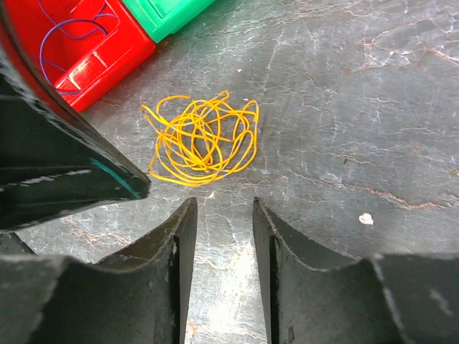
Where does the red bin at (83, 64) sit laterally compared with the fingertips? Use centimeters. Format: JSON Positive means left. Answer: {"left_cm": 11.2}
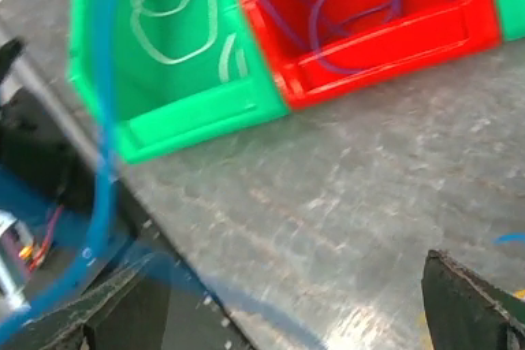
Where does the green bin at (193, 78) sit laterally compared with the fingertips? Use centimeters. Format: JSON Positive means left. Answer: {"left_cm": 7.2}
